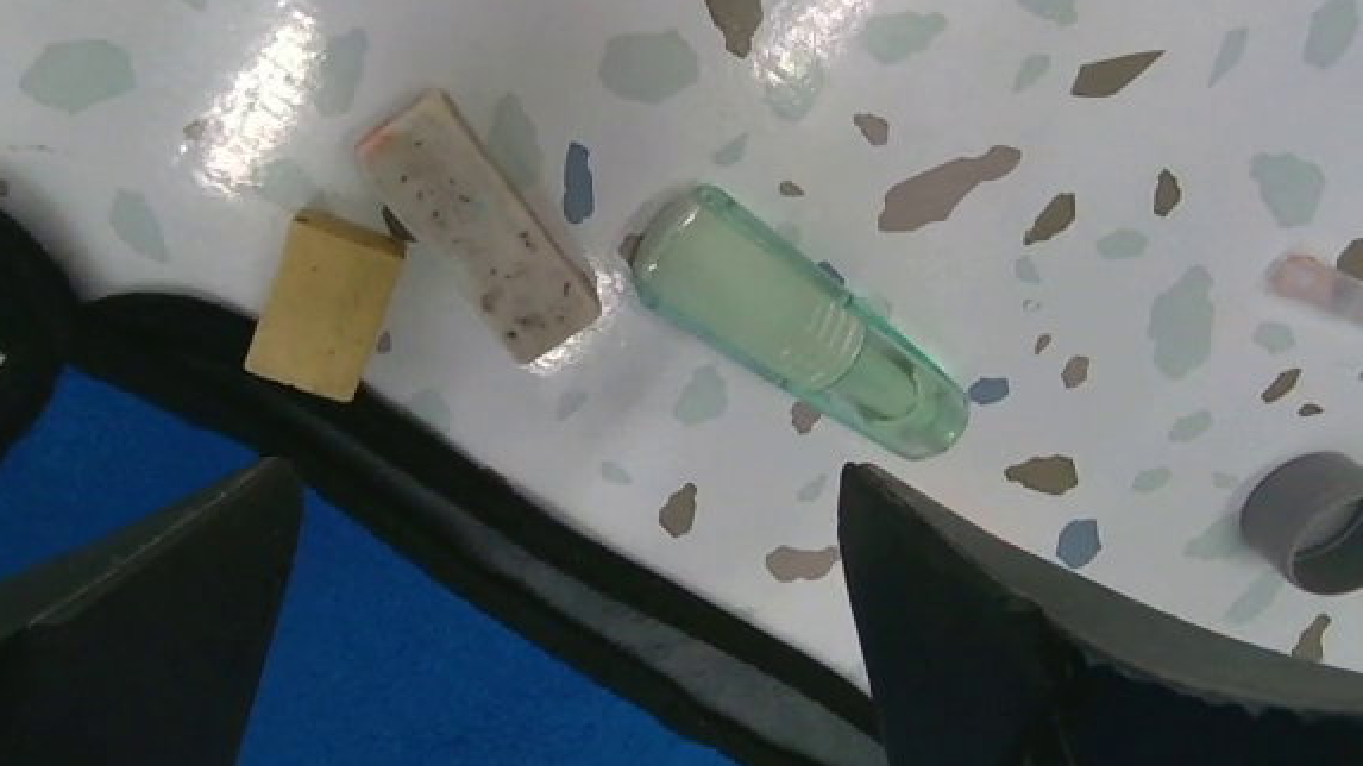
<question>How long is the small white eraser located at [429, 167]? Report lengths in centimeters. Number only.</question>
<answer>5.3</answer>
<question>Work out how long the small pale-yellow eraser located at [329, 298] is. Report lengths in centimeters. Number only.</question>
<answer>3.5</answer>
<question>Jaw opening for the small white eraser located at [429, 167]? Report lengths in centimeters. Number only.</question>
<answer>1.9</answer>
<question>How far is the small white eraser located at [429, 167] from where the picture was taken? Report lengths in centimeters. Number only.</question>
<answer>16.9</answer>
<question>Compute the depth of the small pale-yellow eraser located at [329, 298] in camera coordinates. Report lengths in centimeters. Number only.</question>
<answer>17.7</answer>
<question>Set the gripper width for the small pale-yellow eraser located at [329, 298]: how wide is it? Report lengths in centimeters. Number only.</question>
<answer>2.2</answer>
